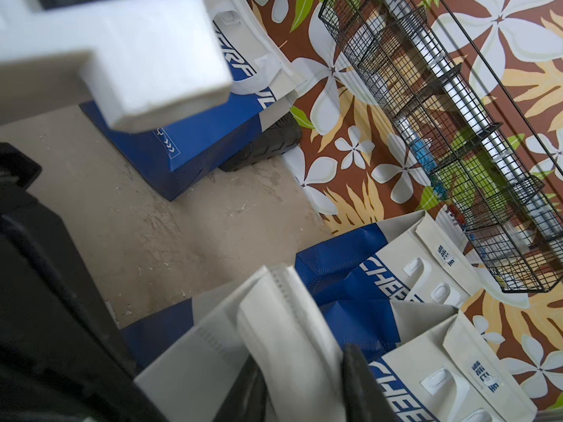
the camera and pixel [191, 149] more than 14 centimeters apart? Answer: Yes
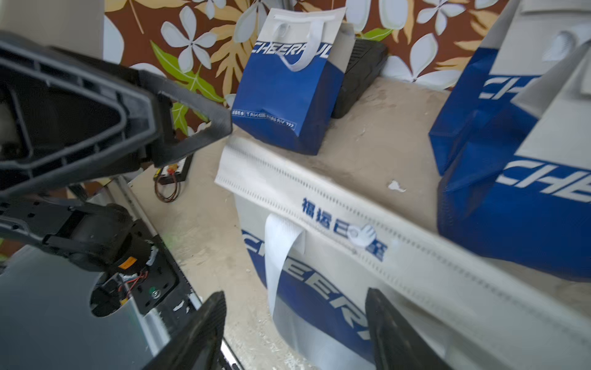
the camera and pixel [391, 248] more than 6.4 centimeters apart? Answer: Yes
